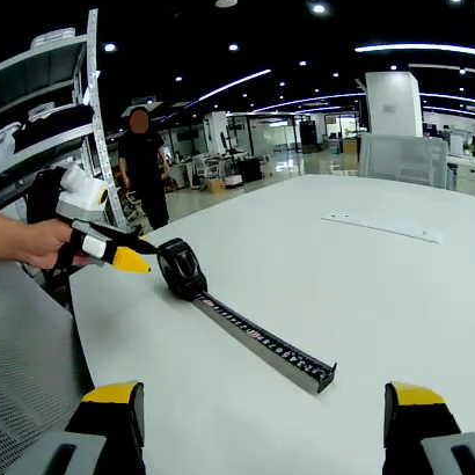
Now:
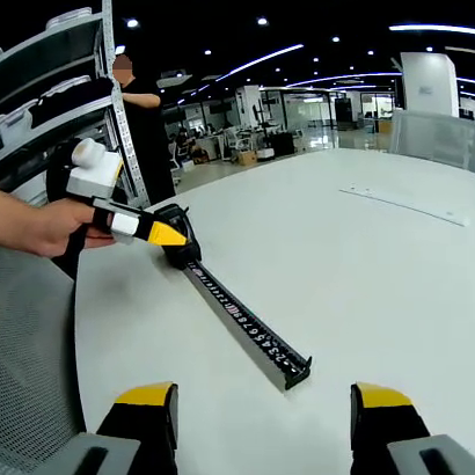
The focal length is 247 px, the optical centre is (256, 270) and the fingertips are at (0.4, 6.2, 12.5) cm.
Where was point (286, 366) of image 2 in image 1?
[315, 374]
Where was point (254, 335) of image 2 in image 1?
[280, 353]
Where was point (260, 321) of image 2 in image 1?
[282, 341]
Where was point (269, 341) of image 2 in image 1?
[295, 356]
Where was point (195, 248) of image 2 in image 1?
[202, 280]
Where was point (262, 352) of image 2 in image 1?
[292, 366]
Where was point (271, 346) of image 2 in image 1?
[298, 360]
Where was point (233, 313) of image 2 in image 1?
[255, 337]
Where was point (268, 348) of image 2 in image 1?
[295, 362]
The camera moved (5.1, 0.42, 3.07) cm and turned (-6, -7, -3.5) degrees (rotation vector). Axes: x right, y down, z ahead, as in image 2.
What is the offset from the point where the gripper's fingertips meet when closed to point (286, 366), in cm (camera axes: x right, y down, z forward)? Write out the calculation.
In image 1: (315, 374)
Lens distortion: too large to triangulate
Depth ≈ 17.5 cm
Right of the camera ≈ 2.2 cm
Down from the camera ≈ 7.2 cm
Offset = (right, down, depth) − fingertips = (2.2, 7.2, 17.5) − (0.4, 6.2, 12.5) = (1.8, 1.0, 5.0) cm
Between the fingers? no
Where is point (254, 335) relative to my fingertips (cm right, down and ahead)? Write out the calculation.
In image 1: (280, 353)
Lens distortion: small
With the camera's turn undone = (280, 353) rotated by (6, 7, 3.5) degrees = (305, 328)
Shift in x = 305 − 254 = 51 px
Pixels from centre = 305 − 256 = 49 px
Depth = (focal length × move right − pixels from centre × move ahead) / shift = (247 × 5.1 − 49 × 3.07) / 51 = (1259.7 − 150.43) / 51 = 1109.27 / 51 = 21.8 cm
Right of the camera = (x − centre x) × depth / focal length = (254 − 256) × 21.8 / 247 = -0.2 cm
Down from the camera = (y − centre y) × depth / focal length = (335 − 270) × 21.8 / 247 = 5.7 cm
Offset = (right, down, depth) − fingertips = (-0.2, 5.7, 21.8) − (0.4, 6.2, 12.5) = (-0.6, -0.5, 9.3) cm
Between the fingers? no
